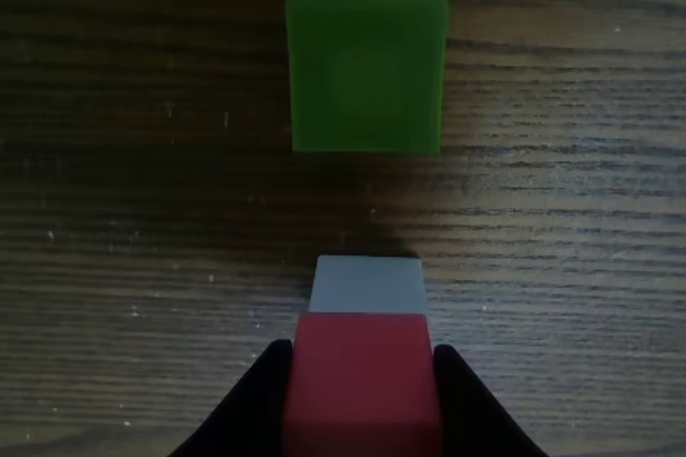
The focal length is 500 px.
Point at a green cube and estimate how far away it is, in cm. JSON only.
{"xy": [363, 40], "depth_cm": 8.2}
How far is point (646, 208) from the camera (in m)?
0.12
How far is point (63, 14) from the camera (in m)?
0.11
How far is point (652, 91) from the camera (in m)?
0.11
